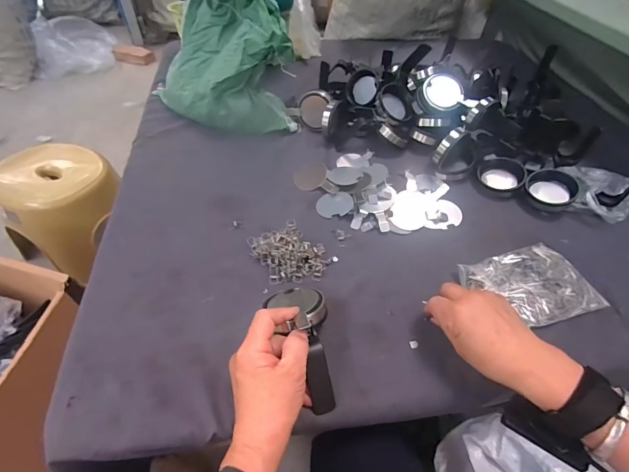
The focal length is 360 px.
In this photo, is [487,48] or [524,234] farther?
[487,48]

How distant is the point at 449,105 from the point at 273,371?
524 millimetres

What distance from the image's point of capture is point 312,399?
1.130 feet

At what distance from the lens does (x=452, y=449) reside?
50.2 cm

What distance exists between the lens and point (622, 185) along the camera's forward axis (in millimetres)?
533

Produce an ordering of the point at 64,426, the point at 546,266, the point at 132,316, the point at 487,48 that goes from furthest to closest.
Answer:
the point at 487,48
the point at 546,266
the point at 132,316
the point at 64,426

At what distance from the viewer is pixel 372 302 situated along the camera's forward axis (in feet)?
1.417

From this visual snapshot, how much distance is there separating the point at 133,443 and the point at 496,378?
33.3 centimetres

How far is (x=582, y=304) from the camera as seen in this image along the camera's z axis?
1.386 ft

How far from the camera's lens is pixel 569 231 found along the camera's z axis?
52.0 cm

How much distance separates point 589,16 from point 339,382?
769 mm

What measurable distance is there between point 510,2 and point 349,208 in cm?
86.3

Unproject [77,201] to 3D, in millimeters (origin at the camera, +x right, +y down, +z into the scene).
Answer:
(-597, -86, 900)

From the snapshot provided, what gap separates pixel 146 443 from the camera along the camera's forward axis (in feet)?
1.044

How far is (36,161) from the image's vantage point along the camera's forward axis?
0.925 m

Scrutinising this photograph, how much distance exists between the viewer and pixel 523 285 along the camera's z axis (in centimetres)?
43.4

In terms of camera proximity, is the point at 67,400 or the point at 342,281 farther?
the point at 342,281

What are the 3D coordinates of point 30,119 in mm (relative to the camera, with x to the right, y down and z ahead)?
(-1336, -548, 1685)

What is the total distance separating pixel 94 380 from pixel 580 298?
1.790 ft

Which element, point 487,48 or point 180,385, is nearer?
point 180,385

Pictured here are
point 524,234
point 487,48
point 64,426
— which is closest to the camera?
point 64,426

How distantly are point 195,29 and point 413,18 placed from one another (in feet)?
2.006

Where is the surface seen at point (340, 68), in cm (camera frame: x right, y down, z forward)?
(5.7, -36.0, 77.0)
